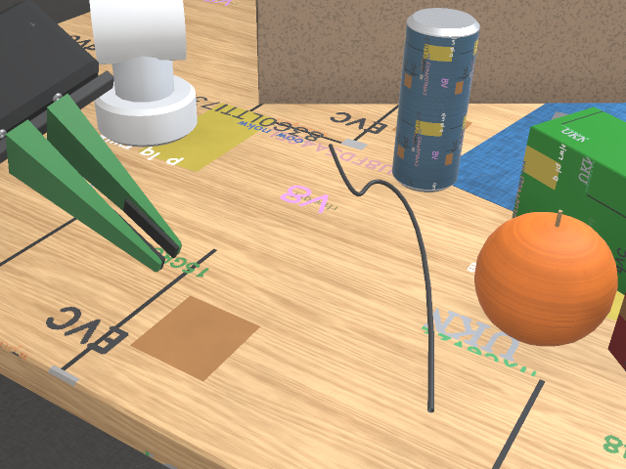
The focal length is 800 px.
Input: depth from camera for the surface at column 158, row 47
Answer in cm. Round it. Leave out the unit.
Output: 65
Input: What's farther from the viewpoint: the surface at column 578, row 106 or the can seen at column 433, row 98?
Output: surface at column 578, row 106
Input: Please compute the straight-line distance between the can seen at column 433, row 98 and the surface at column 194, row 78. Answer in cm. Round it. Leave out the unit.
Output: 31
Input: Estimate the extra distance from the camera to the surface at column 185, row 160 compared with the surface at column 577, row 151. Answer in cm. Round it. Leave out the unit.
Output: 14
Input: What's the camera's distance to the surface at column 351, row 390? Answer in cm. Round it. Leave out the unit.
Output: 45
